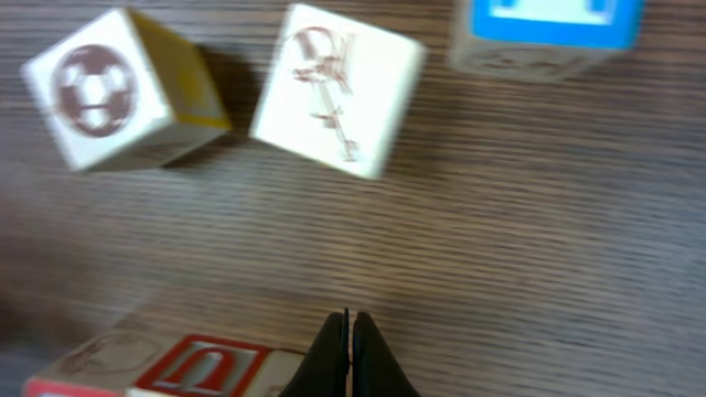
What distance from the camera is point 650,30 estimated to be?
9.2cm

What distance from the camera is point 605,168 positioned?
0.097 meters

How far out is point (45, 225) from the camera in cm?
12.5

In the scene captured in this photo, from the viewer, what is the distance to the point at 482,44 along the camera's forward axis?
7.3 cm

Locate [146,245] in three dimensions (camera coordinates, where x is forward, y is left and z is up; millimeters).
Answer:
(120, 69, -16)

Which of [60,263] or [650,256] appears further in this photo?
[60,263]

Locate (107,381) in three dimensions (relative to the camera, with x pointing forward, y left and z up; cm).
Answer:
(9.8, 6.7, -5.1)

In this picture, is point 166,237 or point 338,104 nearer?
point 338,104

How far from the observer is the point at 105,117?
0.083 metres

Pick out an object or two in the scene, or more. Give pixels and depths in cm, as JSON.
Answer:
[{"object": "pale cube", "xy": [335, 89], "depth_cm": 7.5}]

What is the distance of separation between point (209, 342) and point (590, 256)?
121 millimetres

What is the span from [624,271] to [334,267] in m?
0.083

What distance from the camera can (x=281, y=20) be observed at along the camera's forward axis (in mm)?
104

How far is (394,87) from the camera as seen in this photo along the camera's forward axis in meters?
0.074

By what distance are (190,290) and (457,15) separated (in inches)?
4.64

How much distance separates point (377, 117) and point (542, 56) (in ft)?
0.127

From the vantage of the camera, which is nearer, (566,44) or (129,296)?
(566,44)

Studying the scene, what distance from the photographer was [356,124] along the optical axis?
7.5 cm
